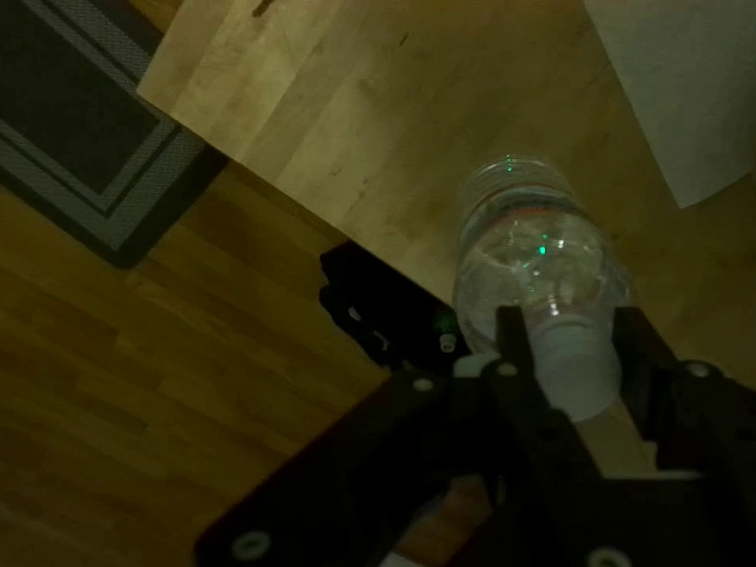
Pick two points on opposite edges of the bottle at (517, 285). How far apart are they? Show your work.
True size ~ 6.1 cm
Edge pixels: (455, 281), (629, 294)
Apparent size = sqrt((629 - 455)**2 + (294 - 281)**2) = 174 px
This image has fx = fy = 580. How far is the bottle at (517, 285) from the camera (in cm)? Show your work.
Distance from the camera = focal length * true size / apparent size = 580 * 6.1 / 174 = 20.3 cm
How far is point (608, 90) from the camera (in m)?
0.35
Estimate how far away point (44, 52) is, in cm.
113.0
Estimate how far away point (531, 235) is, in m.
0.20
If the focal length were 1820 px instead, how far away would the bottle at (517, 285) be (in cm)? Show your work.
Distance from the camera = focal length * true size / apparent size = 1820 * 6.1 / 174 = 63.8 cm
